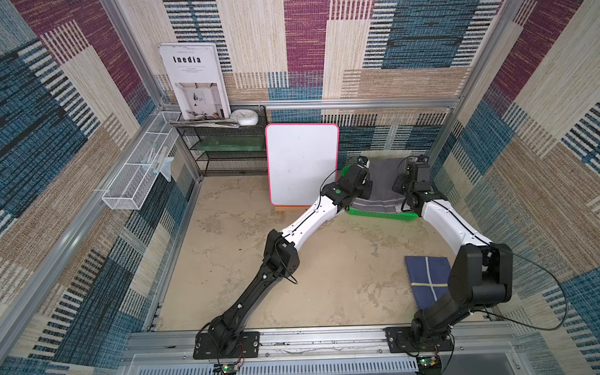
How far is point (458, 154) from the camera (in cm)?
101.0
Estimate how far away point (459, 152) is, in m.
0.997
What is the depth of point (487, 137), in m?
0.847
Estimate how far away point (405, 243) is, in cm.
96.8
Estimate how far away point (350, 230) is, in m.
1.017
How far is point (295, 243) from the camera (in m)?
0.625
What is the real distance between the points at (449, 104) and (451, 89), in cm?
5.6
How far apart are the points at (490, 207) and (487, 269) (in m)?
0.445
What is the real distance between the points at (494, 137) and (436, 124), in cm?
28.4
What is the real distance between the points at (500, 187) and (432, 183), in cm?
41.2
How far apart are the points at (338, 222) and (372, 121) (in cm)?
47.7
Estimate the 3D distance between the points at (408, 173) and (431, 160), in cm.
58.2
